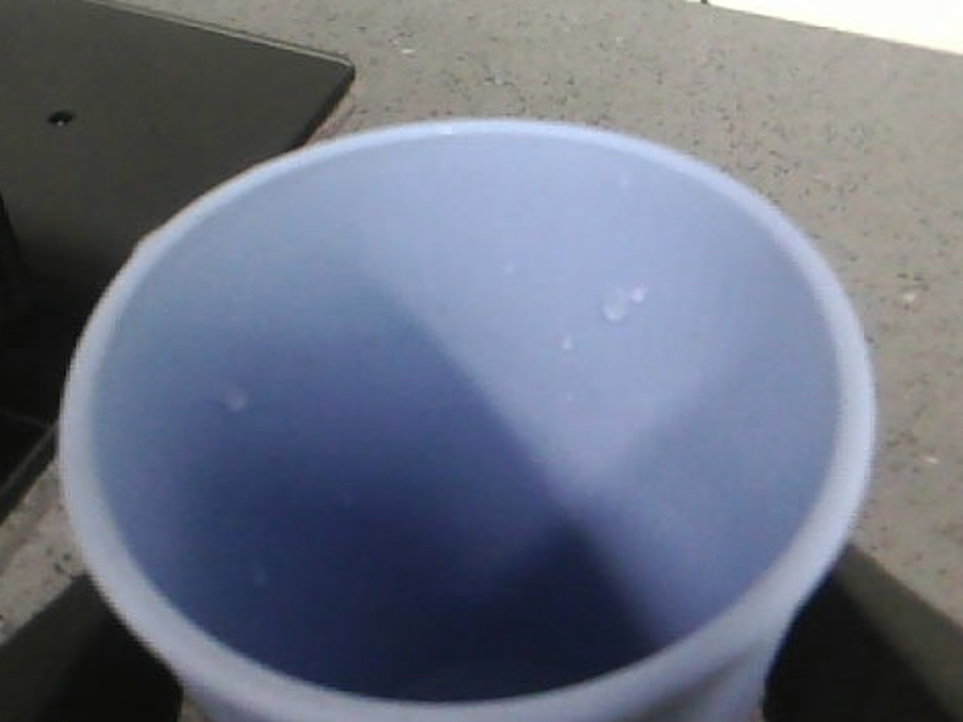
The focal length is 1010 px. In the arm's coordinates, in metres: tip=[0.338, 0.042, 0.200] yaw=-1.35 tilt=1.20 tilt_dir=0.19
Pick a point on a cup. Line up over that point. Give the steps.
Cup: pixel (465, 425)
Spot straight below the gripper: (476, 678)
Gap right in the picture ≈ -0.001 m
Gap up in the picture ≈ 0.038 m
Picture right, in the arm's axes = (cos(yaw), sin(yaw)) = (cos(-1.35), sin(-1.35)) = (0.219, -0.976)
Picture up, in the arm's axes = (-sin(yaw), cos(yaw)) = (0.976, 0.219)
Move = gap right * picture right + gap up * picture up = -0.001 * (0.219, -0.976) + 0.038 * (0.976, 0.219) = (0.037, 0.009) m
New position = tip + move = (0.338, 0.042) + (0.037, 0.009) = (0.375, 0.051) m
Length of the move = sqrt(0.037^2 + 0.009^2) = 0.038 m
Lined up before moving (within 0.02 m)? 0.038 >= 0.02, so no
